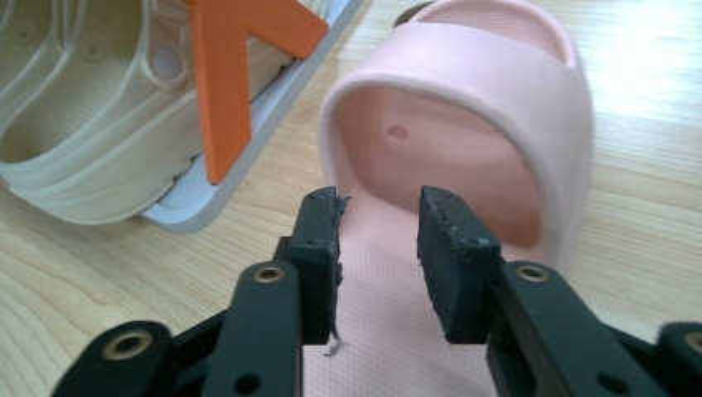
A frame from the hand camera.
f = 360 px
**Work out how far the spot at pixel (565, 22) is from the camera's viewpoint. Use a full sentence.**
In this image, the depth of the spot at pixel (565, 22) is roughly 8.7in.

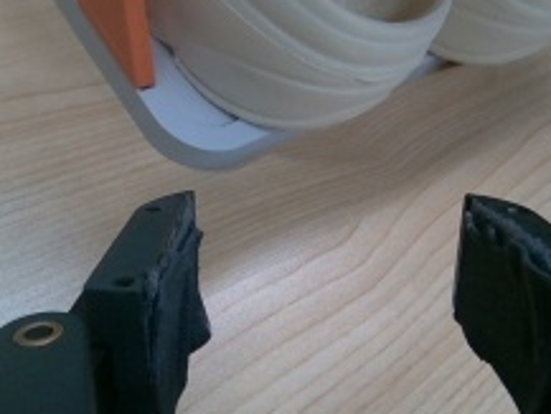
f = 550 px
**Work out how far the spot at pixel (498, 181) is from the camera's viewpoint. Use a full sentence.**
In this image, the depth of the spot at pixel (498, 181) is roughly 9.5in.

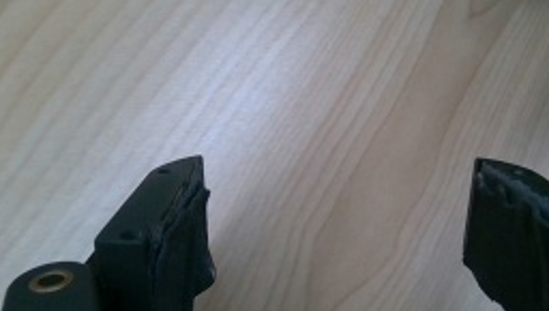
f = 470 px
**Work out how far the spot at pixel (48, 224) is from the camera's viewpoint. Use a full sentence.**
In this image, the depth of the spot at pixel (48, 224) is roughly 4.9in.

